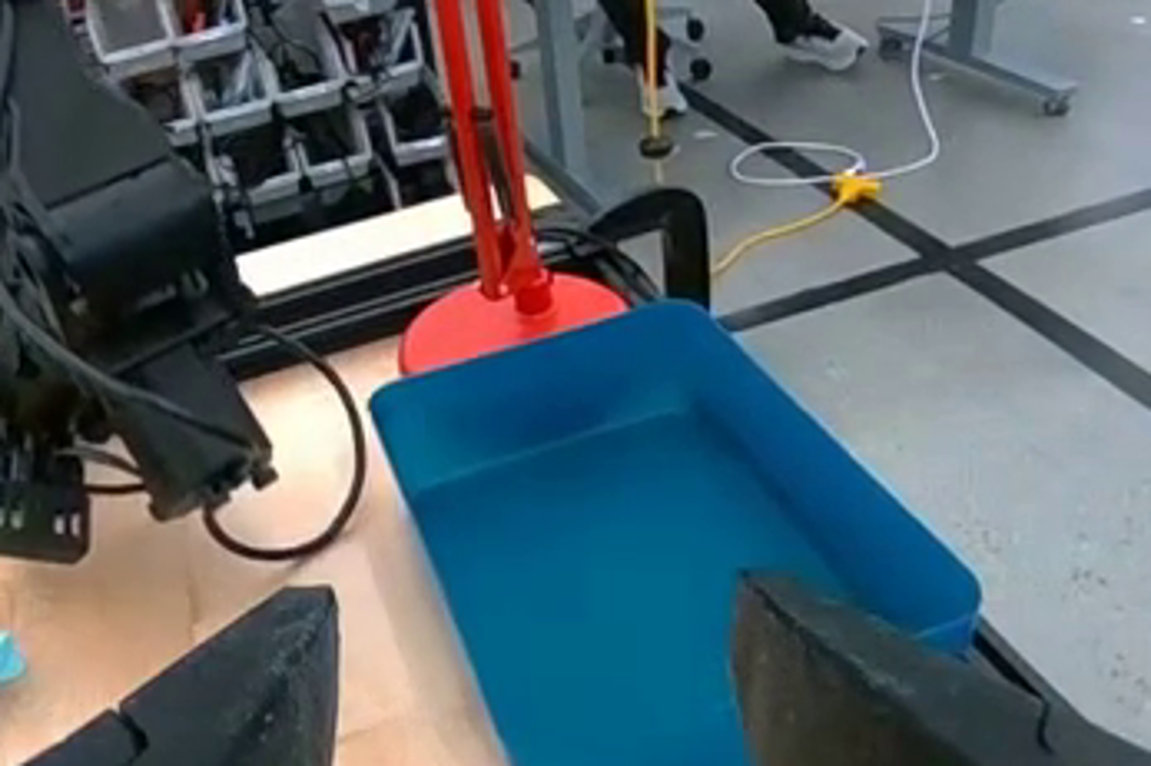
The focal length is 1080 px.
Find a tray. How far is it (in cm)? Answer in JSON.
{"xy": [618, 472], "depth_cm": 58.1}
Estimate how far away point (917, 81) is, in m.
3.019
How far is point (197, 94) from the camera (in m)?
2.322
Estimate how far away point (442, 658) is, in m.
0.497
